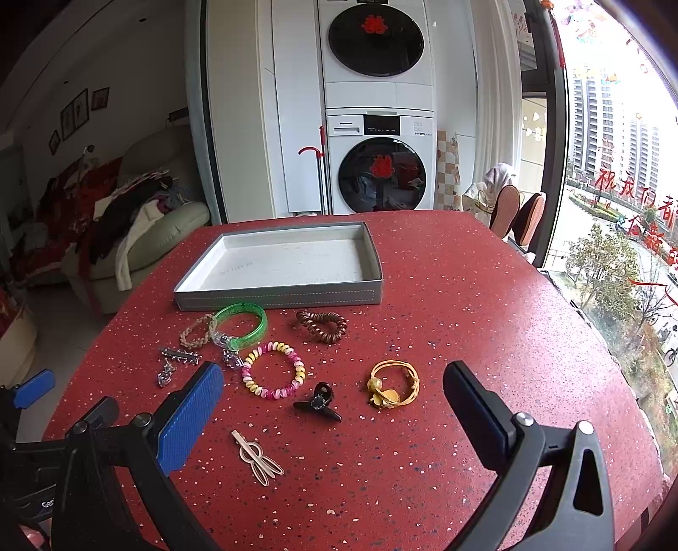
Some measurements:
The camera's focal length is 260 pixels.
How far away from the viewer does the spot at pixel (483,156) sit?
1063 mm
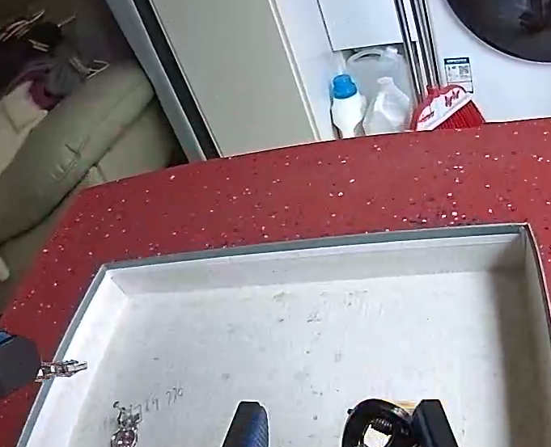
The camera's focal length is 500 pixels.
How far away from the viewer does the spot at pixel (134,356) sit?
318 mm
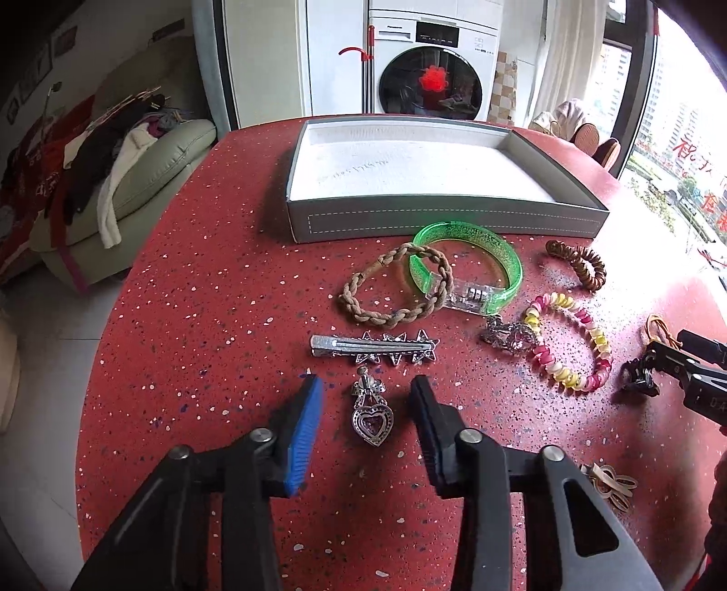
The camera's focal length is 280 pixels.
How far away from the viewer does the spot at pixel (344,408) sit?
124 mm
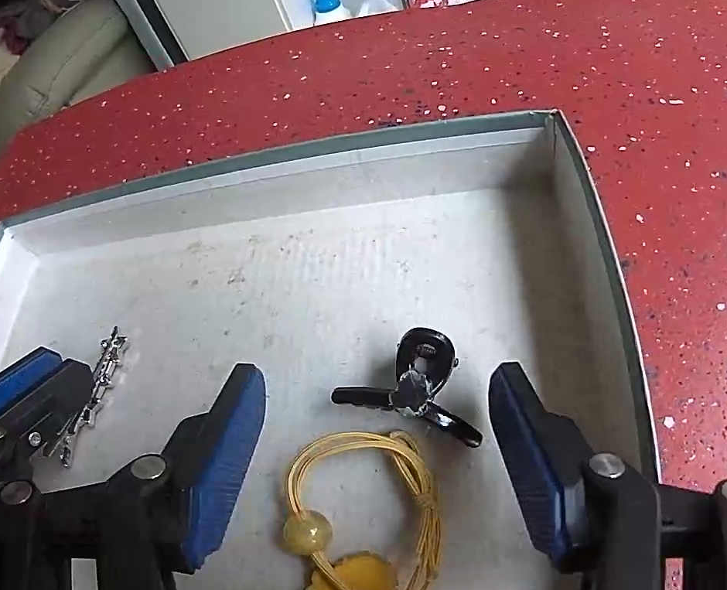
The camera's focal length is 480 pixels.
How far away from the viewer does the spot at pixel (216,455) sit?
86 mm
